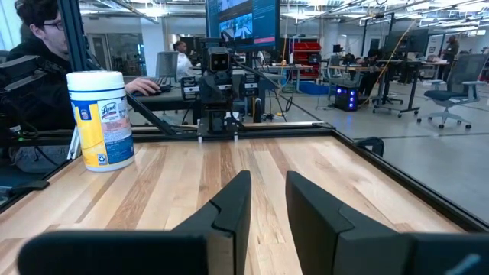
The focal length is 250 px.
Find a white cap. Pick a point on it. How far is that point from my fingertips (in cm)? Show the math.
Where the fingertips would meet: at (268, 181), depth: about 10.9 cm
White cap: at (90, 80), depth: about 49.2 cm
Ahead = object depth - fingertip depth = 49.2 - 10.9 = 38.3 cm
Right of the fingertips: about -31.8 cm
Down from the fingertips: about -13.5 cm
Straight-line distance = sqrt(ahead^2 + right^2 + down^2) = sqrt(38.3^2 + (-31.8)^2 + (-13.5)^2) = 51.6 cm
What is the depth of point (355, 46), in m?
5.449
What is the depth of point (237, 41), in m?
1.261
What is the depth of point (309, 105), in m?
5.350
